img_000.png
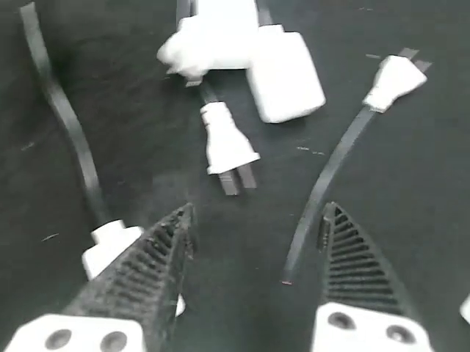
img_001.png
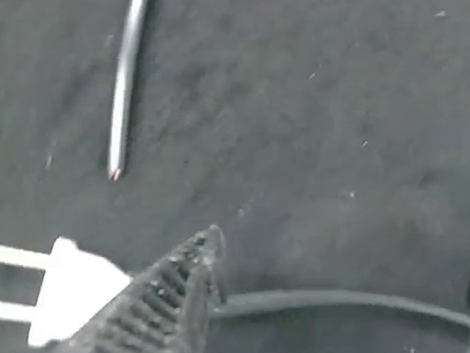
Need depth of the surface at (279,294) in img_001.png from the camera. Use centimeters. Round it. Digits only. 16
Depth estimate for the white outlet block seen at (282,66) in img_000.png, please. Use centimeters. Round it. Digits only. 20
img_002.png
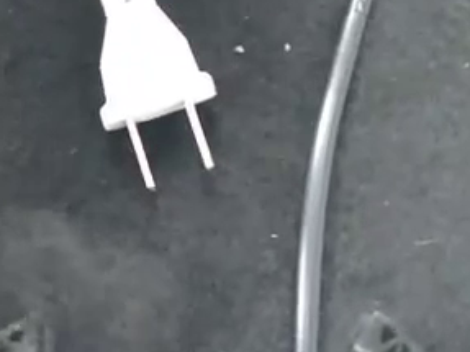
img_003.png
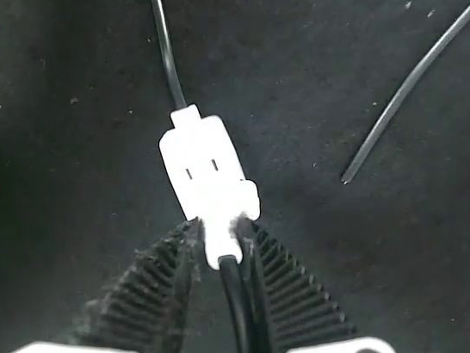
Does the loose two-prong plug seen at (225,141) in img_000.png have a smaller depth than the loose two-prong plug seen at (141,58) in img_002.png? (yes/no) no
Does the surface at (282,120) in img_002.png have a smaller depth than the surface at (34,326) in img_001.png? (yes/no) no
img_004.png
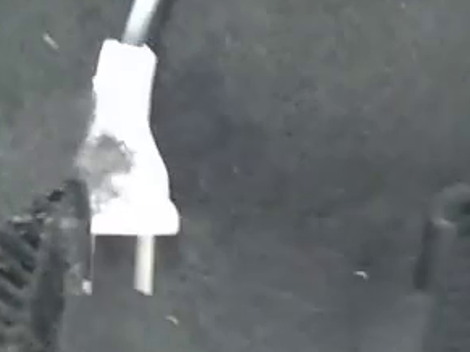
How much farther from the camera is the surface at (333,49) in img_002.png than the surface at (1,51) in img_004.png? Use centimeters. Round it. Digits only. 3
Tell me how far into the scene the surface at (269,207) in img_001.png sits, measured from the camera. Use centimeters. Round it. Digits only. 16
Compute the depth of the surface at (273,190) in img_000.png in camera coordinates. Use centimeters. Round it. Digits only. 20
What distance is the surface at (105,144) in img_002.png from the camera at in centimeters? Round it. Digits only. 16
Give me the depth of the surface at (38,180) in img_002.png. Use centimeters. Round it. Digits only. 16
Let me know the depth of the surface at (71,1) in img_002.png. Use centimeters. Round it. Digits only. 17
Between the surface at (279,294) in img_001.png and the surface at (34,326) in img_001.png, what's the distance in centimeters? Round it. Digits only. 7
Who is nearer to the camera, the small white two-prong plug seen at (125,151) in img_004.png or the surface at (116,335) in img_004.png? small white two-prong plug seen at (125,151) in img_004.png
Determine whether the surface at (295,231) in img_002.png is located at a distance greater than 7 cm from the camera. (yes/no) yes
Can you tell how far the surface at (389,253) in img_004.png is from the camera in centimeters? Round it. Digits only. 17
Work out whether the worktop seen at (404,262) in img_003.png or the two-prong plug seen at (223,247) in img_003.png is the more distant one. worktop
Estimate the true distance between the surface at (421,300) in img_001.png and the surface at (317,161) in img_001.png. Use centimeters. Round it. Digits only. 6
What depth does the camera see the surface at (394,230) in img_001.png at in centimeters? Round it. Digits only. 17
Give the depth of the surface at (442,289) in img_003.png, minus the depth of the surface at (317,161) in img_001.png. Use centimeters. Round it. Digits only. 4
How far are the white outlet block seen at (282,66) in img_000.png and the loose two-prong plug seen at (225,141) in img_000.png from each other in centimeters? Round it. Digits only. 6
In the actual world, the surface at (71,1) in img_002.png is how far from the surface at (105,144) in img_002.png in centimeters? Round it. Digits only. 3
